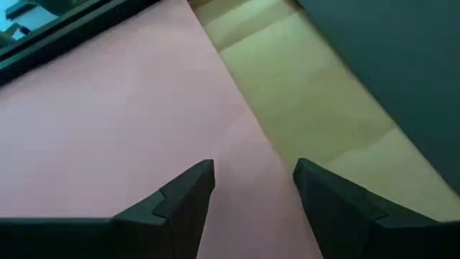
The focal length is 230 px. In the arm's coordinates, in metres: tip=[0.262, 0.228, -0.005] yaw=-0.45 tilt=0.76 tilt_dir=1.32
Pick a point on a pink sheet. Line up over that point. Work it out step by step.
Pink sheet: pixel (130, 110)
Where the gripper would land: (254, 174)
Error right in the image ≈ -0.077 m
Error up in the image ≈ 0.044 m
Image right, in the arm's axes = (cos(yaw), sin(yaw)) = (cos(-0.45), sin(-0.45)) = (0.900, -0.435)
Image up, in the arm's axes = (-sin(yaw), cos(yaw)) = (0.435, 0.900)
Move = error right × image right + error up × image up = -0.077 × (0.900, -0.435) + 0.044 × (0.435, 0.900) = (-0.050, 0.073) m
New position = tip + move = (0.262, 0.228) + (-0.050, 0.073) = (0.212, 0.301) m
Distance to move = √((-0.050)² + 0.073²) = 0.088 m
Lined up to begin with (within 0.02 m)? 0.088 ≥ 0.02, so no
